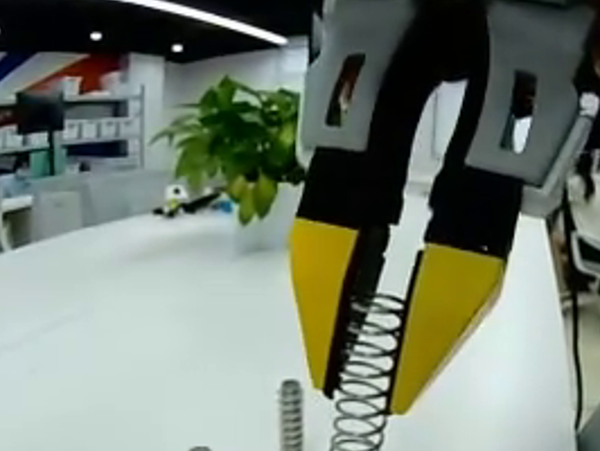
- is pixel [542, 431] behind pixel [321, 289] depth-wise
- Yes
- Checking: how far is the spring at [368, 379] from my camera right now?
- Approx. 12.4 centimeters
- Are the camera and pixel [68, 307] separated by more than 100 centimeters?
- No
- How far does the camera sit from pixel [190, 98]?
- Approx. 687.4 centimeters
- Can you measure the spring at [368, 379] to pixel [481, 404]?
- Approx. 27.1 centimeters
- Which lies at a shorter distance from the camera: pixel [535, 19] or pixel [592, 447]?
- Pixel [535, 19]
